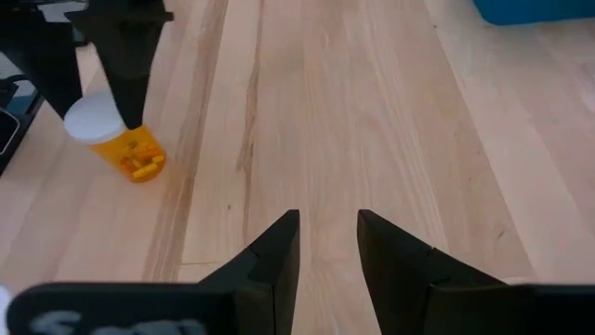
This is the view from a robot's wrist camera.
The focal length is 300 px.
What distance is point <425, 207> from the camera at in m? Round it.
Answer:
Roughly 0.22 meters.
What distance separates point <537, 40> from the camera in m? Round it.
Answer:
Looks like 0.29 meters.
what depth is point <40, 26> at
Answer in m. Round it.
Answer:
0.20 meters from the camera.
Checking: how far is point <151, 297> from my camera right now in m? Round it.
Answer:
Roughly 0.03 meters from the viewpoint.
